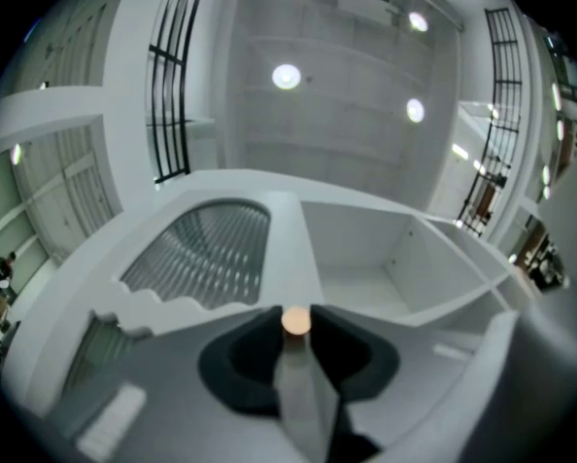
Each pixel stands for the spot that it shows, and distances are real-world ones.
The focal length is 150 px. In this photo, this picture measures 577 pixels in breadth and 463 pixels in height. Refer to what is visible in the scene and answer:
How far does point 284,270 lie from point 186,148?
2.460 metres

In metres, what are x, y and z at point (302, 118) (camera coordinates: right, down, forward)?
(0.361, -3.136, 3.447)

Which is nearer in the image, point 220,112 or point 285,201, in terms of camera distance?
point 285,201

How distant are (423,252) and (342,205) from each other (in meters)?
0.294

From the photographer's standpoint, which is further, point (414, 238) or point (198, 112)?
point (198, 112)

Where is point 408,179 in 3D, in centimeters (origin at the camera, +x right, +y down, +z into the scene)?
(428.9, -189.9, 417.2)

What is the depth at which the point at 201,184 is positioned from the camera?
127.5cm

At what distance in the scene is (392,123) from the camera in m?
3.257

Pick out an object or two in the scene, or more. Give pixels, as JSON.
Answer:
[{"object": "door", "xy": [201, 251]}, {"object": "small round peach-coloured knob", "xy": [295, 322]}]

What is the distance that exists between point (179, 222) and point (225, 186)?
3.734ft

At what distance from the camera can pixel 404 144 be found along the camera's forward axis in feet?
11.701

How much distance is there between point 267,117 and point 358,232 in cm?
443.1

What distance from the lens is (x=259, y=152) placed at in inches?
158.64

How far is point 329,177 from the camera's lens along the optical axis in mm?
4548

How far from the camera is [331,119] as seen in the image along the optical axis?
135.00 inches

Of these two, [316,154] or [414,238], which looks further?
[316,154]

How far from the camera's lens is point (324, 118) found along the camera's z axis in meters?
3.426

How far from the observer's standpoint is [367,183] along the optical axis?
4585 mm
